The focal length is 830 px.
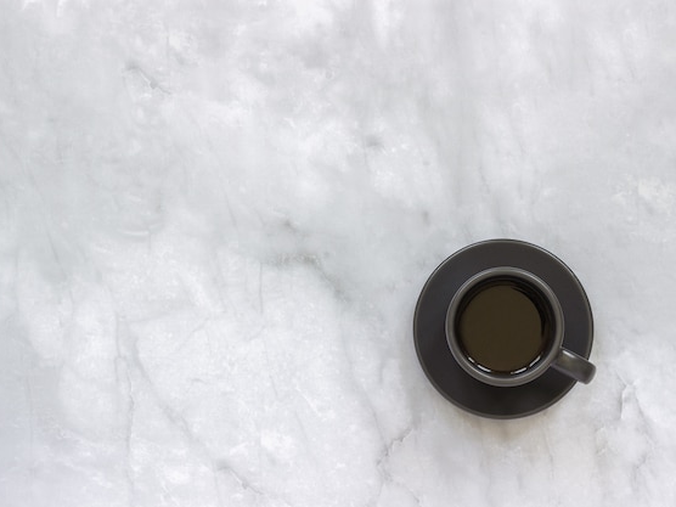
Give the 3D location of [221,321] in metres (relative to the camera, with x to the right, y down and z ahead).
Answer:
(-0.13, 0.08, 0.93)

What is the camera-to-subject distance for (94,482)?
0.95 metres

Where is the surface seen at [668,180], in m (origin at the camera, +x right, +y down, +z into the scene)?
(0.36, -0.08, 0.91)

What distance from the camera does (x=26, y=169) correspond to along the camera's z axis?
949 mm

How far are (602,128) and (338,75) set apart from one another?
0.30 metres

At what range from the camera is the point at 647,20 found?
91 centimetres

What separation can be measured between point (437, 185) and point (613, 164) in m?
0.19

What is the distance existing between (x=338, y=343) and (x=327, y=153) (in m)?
0.21

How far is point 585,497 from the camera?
2.98 ft

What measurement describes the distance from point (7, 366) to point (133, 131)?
31 centimetres

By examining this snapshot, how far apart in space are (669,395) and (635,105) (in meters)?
0.32

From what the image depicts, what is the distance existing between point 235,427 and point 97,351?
0.59ft

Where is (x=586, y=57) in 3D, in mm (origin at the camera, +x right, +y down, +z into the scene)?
(275, -216, 912)

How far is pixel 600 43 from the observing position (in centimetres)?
91

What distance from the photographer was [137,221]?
94cm

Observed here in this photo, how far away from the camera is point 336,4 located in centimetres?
92

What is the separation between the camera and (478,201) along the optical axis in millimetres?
915

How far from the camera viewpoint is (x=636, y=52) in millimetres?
909
